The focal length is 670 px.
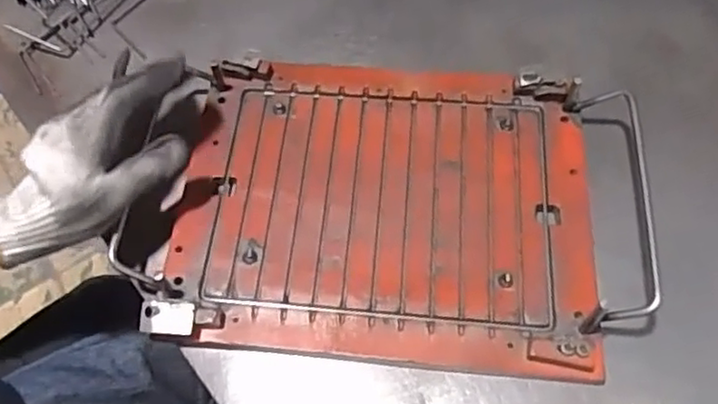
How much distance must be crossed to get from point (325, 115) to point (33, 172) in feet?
0.741

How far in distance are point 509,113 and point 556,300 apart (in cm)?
15.9

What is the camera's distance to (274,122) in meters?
0.540

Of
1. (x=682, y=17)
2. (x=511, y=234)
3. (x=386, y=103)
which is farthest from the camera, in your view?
(x=682, y=17)

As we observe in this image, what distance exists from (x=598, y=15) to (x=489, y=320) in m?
0.321

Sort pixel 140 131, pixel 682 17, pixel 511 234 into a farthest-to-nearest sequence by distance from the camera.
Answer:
pixel 682 17, pixel 511 234, pixel 140 131

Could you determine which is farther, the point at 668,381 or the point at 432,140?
the point at 432,140

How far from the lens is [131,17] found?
0.607 metres

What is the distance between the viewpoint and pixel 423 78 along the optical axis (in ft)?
1.822

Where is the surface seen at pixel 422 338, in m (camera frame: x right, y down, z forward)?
(0.042, 0.091, 0.453)

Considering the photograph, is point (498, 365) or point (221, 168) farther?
point (221, 168)

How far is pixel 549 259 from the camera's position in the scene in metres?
0.484

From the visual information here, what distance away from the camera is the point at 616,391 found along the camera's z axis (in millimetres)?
449

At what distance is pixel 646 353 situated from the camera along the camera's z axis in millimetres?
460

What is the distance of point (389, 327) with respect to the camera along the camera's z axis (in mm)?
458

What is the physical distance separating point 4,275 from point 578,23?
3.712 ft

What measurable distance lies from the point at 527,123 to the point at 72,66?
15.97 inches

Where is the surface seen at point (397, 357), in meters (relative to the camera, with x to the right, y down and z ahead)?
(0.025, 0.103, 0.450)

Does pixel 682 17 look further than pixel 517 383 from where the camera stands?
Yes

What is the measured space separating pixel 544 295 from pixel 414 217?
105 mm

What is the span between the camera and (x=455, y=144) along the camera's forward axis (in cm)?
52.6

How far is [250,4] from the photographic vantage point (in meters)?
0.616

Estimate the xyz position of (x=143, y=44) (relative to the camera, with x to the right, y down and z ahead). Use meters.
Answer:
(-0.199, -0.145, 0.605)
